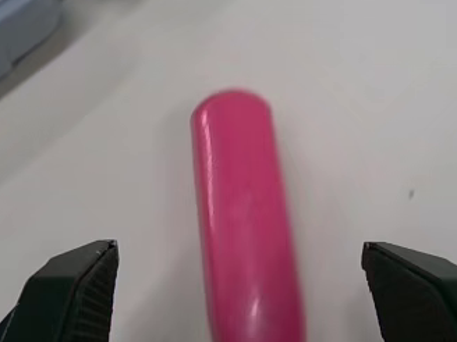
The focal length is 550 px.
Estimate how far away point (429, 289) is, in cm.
7.7
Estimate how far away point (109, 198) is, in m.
0.145
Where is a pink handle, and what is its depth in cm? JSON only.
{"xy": [252, 287], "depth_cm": 11.5}
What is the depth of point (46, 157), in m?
0.153
